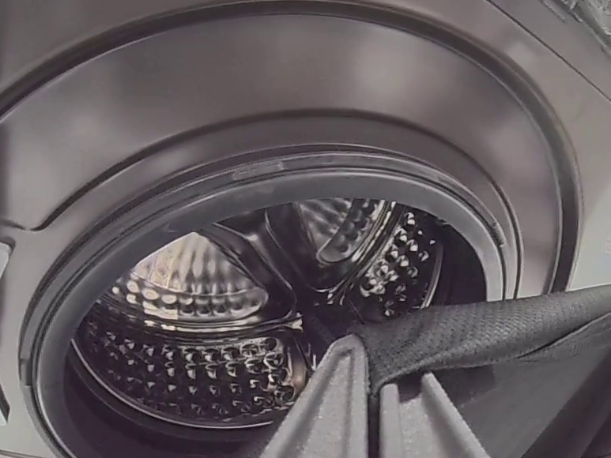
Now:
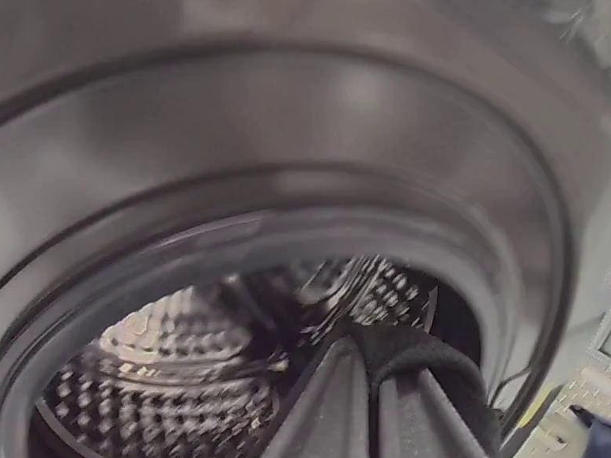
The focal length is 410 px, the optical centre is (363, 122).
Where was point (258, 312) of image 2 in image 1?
[276, 272]
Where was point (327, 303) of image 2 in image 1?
[342, 266]
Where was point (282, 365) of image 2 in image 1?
[297, 324]
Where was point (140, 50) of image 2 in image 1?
[184, 6]
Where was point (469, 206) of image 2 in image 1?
[477, 160]
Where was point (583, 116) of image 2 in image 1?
[587, 81]
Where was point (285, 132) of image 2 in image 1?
[310, 82]
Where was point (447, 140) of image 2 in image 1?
[457, 97]
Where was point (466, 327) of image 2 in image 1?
[472, 276]
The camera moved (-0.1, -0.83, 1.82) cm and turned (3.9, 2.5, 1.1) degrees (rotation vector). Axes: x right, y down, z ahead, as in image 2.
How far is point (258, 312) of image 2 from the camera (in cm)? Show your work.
Match in image 1: (276, 272)
Lens distortion: too large to triangulate
Depth ≈ 50.7 cm
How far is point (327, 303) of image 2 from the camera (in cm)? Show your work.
Match in image 1: (342, 266)
Lens distortion: too large to triangulate
Depth ≈ 57.1 cm
